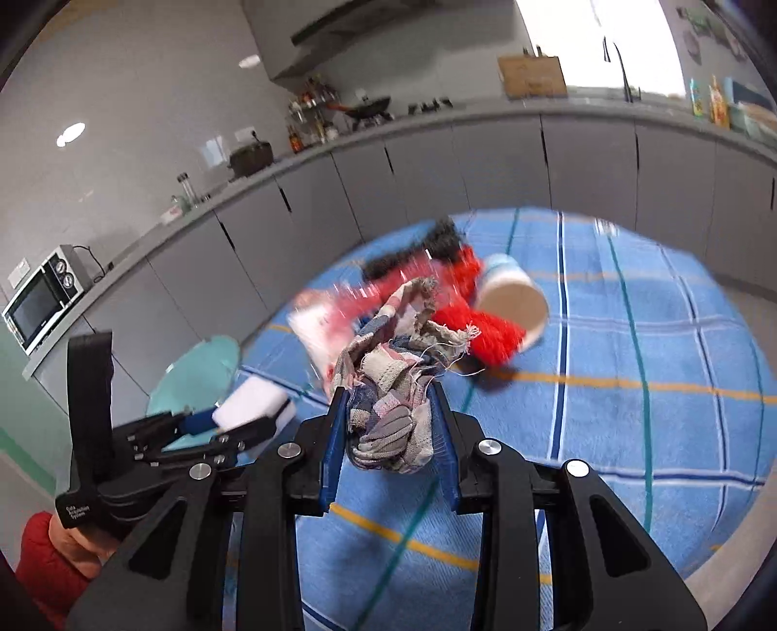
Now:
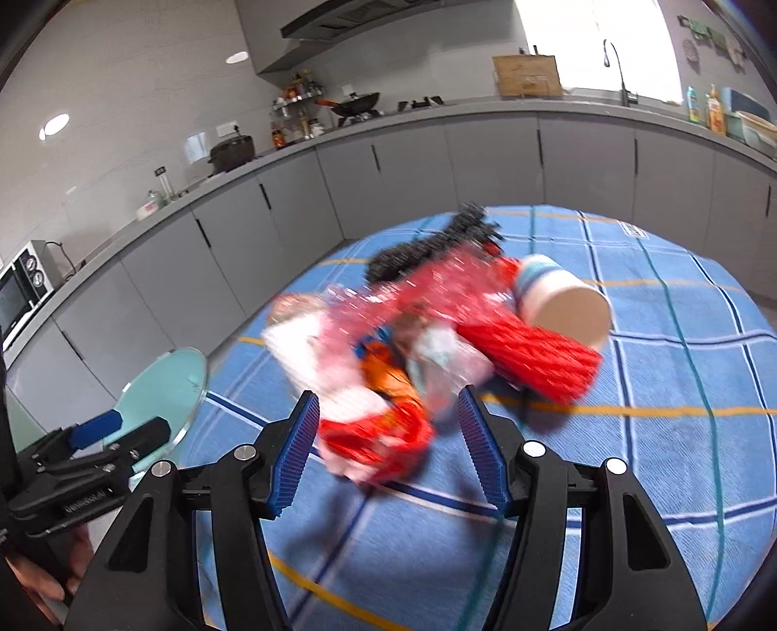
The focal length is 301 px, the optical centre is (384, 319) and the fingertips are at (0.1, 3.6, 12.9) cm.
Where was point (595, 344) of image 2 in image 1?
[536, 326]
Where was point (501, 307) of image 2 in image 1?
[454, 297]
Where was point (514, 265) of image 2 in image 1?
[476, 263]
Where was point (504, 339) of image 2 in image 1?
[455, 321]
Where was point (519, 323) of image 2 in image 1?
[467, 310]
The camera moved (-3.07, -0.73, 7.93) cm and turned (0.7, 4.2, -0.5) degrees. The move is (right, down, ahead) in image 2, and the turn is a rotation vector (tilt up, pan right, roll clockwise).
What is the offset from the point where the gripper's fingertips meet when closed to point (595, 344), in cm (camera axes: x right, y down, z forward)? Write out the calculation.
In image 1: (536, 326)
Lens distortion: too large to triangulate
Estimated depth ≈ 17.1 cm
Right of the camera ≈ 14.6 cm
Down from the camera ≈ 1.8 cm
From the fingertips = (right, down, depth) - fingertips = (14.6, 1.8, 17.1) - (0.1, 3.6, 12.9) = (14.5, -1.8, 4.2) cm
Would the fingertips close on that exact spot? no
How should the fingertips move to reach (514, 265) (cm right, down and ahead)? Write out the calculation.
In image 1: (476, 263)
Lens distortion: too large to triangulate
Estimated depth ≈ 22.6 cm
Right of the camera ≈ 10.5 cm
Down from the camera ≈ -4.3 cm
From the fingertips = (right, down, depth) - fingertips = (10.5, -4.3, 22.6) - (0.1, 3.6, 12.9) = (10.4, -7.9, 9.7) cm
Would the fingertips close on that exact spot? no
